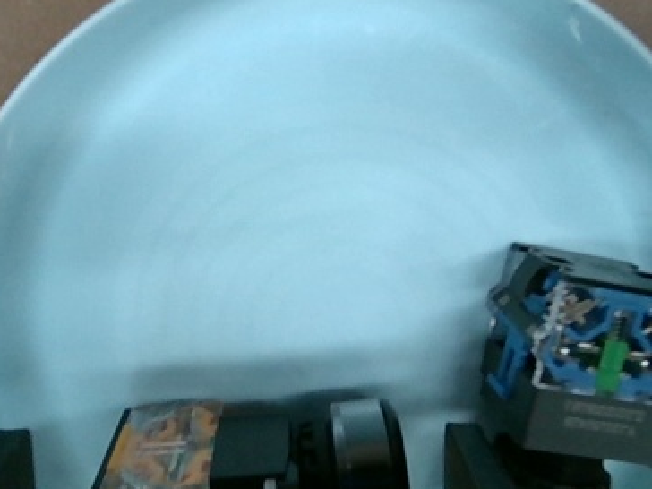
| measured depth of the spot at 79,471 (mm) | 177 |
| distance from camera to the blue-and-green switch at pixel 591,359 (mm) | 153 |
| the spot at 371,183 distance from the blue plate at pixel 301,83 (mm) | 29 |
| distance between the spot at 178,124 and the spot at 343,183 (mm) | 41 |
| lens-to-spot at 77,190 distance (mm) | 159 |
